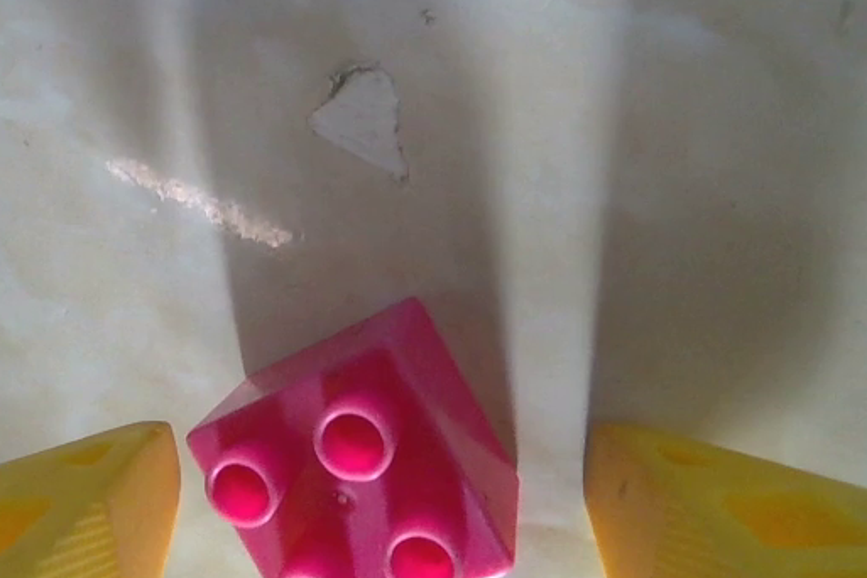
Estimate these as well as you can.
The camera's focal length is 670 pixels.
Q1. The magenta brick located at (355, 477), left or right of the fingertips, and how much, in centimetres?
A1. 0.3 cm to the left

